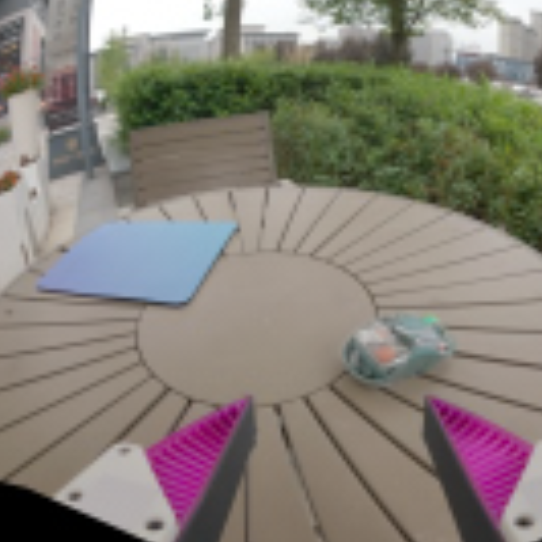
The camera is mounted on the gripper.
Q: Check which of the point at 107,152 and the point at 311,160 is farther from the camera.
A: point at 107,152
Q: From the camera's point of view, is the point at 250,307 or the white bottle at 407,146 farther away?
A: not found
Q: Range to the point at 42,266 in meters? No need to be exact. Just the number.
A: 0.48
